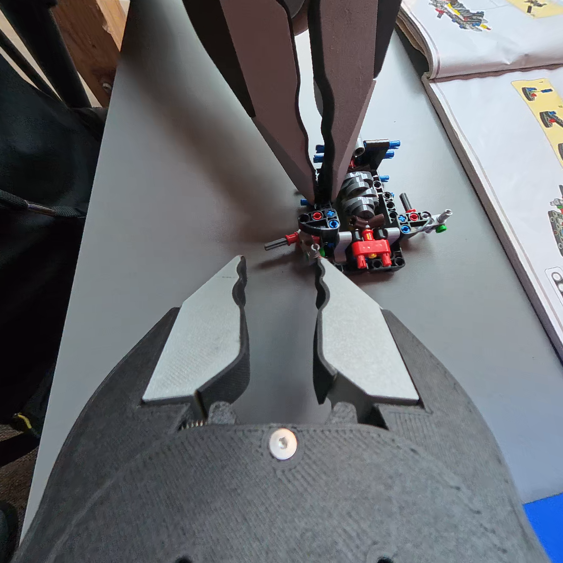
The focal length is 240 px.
the point at 461,242 depth (from camera) ... 180mm.
closest between the point at 352,324 and the point at 76,351 ... The point at 352,324.
more distant: the point at 462,200 or the point at 148,14 ... The point at 148,14.
distance from camera to the point at 560,286 ... 169mm.
